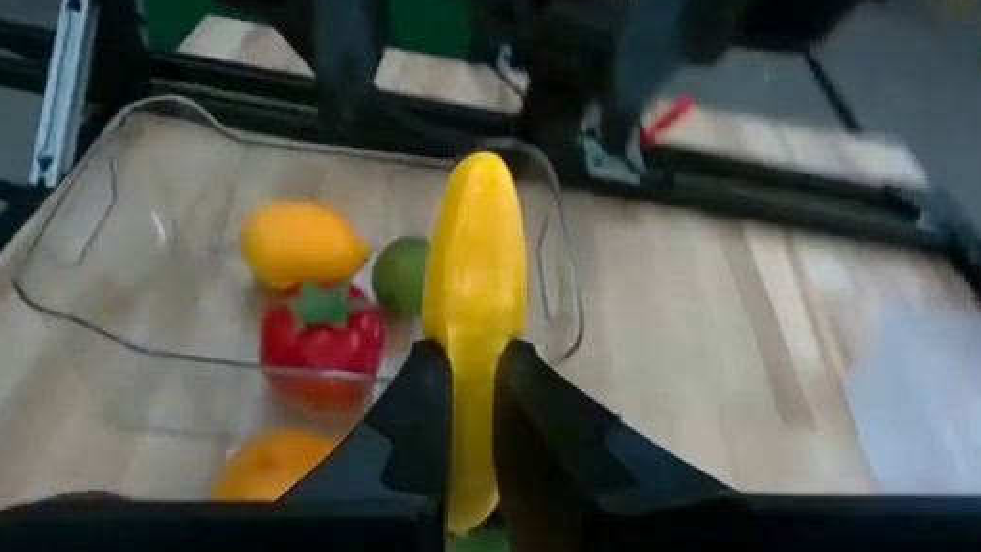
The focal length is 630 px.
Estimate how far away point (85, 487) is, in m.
0.307
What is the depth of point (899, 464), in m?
0.375
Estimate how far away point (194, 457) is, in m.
0.325
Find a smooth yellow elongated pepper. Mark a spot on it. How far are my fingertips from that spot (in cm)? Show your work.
Where the fingertips would meet: pixel (483, 375), depth ~ 10.9 cm
Smooth yellow elongated pepper: pixel (474, 305), depth ~ 10.0 cm
Forward = object depth - fingertip depth = 10.0 - 10.9 = -0.9 cm
Right of the fingertips ~ -0.2 cm
Down from the fingertips ~ -1.3 cm
Distance = sqrt(forward**2 + right**2 + down**2) = sqrt((-0.9)**2 + (-0.2)**2 + (-1.3)**2) = 1.6 cm
